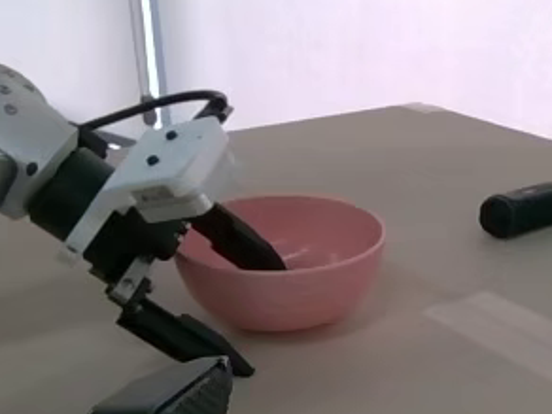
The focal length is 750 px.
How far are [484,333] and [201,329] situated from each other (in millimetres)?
166

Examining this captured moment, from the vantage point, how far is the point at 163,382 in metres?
0.090

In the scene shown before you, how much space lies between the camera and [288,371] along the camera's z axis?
396 millimetres

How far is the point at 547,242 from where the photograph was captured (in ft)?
1.836

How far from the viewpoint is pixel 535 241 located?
0.564m

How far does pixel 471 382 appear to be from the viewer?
1.245ft

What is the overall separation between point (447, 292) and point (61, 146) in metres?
0.250

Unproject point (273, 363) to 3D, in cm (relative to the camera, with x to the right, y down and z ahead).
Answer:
(-0.1, 8.5, 40.4)

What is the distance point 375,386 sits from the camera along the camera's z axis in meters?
0.382

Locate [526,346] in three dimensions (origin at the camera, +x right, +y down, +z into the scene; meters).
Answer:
(0.144, 0.080, 0.411)

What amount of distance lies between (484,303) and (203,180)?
0.213 metres

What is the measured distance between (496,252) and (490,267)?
0.103ft

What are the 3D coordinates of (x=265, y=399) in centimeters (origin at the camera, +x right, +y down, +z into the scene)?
(-0.5, 9.8, 37.4)

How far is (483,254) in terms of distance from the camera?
0.543 meters

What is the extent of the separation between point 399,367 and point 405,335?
0.037m

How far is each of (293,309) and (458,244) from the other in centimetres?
20.4

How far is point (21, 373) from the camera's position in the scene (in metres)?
0.403

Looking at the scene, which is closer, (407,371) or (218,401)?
(218,401)

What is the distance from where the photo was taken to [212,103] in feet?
1.269
